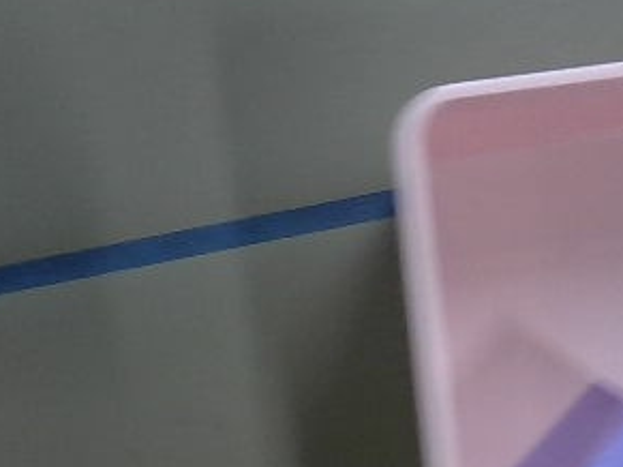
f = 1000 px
1. Can you estimate how far point column 484, row 7 is from point column 621, row 425? Answer in centimetres.
15.9
2. distance from camera to point column 484, row 7? Answer in centimetres.
36.8
3. From the camera, how far is point column 452, row 303? Answer in centimetres.
36.3
